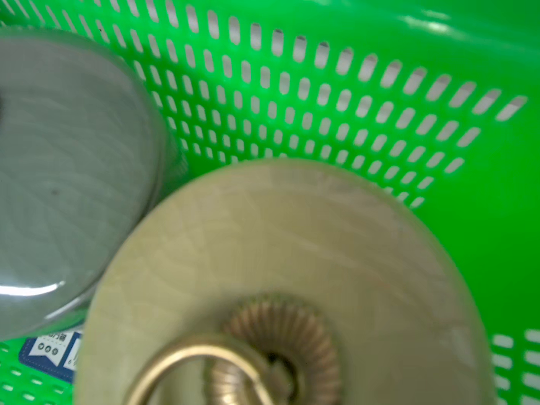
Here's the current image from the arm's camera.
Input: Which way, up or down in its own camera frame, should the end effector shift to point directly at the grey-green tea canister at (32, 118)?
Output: Up.
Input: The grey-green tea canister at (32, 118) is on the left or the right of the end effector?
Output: Left.
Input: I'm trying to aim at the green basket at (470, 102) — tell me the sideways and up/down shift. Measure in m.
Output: Right 0.061 m, then up 0.085 m.
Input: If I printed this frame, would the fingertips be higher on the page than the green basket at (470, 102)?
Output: No.
